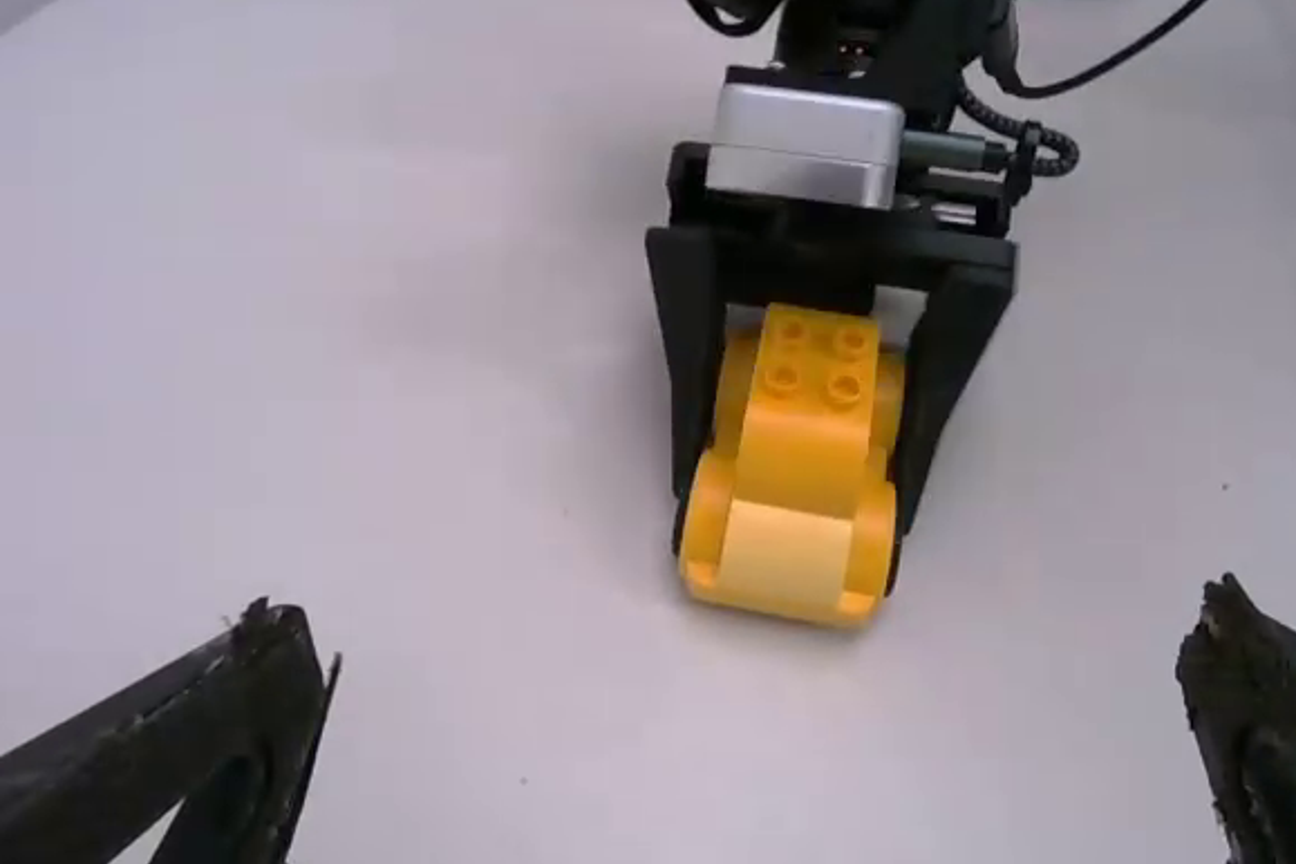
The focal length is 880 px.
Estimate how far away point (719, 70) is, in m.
0.43
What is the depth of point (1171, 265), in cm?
35.5
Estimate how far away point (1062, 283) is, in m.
0.34
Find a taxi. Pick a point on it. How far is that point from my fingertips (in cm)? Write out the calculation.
Where the fingertips would meet: at (740, 654), depth: about 9.5 cm
Taxi: at (789, 464), depth: about 23.0 cm
Forward = object depth - fingertip depth = 23.0 - 9.5 = 13.5 cm
Right of the fingertips: about 1.4 cm
Down from the fingertips: about -0.1 cm
Total distance = sqrt(forward^2 + right^2 + down^2) = sqrt(13.5^2 + 1.4^2 + (-0.1)^2) = 13.6 cm
